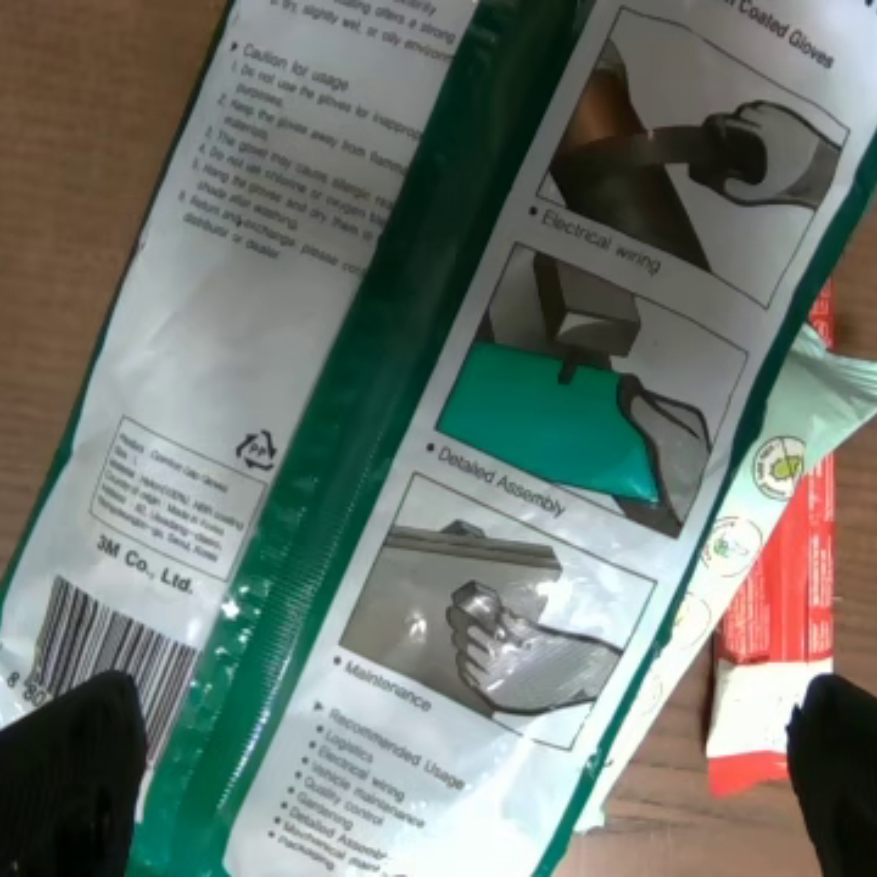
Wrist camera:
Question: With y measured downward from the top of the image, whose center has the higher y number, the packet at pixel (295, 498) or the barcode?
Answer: The barcode

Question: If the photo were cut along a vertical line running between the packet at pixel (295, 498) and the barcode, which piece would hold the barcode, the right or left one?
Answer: Left

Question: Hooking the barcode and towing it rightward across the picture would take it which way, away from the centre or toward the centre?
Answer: Toward the centre

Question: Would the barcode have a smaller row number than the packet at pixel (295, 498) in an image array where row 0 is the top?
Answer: No

